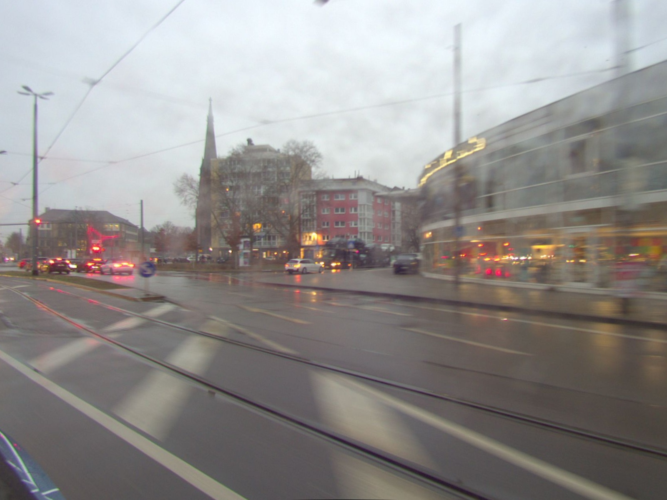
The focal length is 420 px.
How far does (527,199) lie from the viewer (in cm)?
1717

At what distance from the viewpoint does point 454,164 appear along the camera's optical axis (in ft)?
74.0

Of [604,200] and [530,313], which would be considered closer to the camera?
[530,313]

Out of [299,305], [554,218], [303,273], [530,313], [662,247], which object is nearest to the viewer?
[530,313]

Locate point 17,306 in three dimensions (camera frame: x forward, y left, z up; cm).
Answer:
(1333, 988, -173)

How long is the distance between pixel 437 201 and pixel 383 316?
15.6 meters

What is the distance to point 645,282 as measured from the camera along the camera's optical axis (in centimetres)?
1004

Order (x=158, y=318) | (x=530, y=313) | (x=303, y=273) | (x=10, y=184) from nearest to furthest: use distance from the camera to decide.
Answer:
1. (x=158, y=318)
2. (x=530, y=313)
3. (x=10, y=184)
4. (x=303, y=273)

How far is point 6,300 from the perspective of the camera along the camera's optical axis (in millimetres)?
15618

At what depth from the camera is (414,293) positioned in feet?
54.9

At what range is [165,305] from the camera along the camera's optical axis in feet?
44.8

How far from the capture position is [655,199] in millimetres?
12456

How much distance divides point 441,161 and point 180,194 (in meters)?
60.7

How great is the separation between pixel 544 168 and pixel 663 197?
904cm

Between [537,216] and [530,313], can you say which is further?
[537,216]

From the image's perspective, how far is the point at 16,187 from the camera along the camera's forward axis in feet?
80.3

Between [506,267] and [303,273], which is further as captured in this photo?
[303,273]

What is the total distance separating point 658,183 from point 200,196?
72054 millimetres

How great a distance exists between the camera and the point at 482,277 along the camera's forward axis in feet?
71.8

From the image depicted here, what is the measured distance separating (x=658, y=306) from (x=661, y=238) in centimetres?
2208

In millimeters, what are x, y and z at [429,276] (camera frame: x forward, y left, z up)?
(26604, -6203, -1624)

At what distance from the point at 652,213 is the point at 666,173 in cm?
181

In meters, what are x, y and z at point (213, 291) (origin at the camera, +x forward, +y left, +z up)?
(20.14, 5.75, -1.95)
